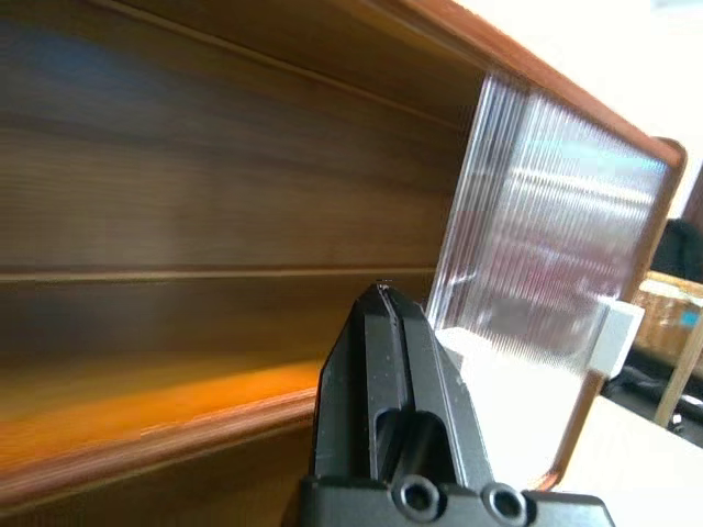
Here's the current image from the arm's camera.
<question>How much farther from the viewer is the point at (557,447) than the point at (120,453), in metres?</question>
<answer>0.196 m</answer>
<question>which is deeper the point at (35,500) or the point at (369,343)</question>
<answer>the point at (35,500)</answer>
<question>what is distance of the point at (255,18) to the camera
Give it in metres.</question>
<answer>0.212 m</answer>
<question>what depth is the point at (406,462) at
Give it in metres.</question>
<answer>0.072 m</answer>
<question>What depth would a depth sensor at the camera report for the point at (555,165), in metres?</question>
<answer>0.188 m</answer>
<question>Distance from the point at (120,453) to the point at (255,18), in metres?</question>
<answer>0.198 m</answer>
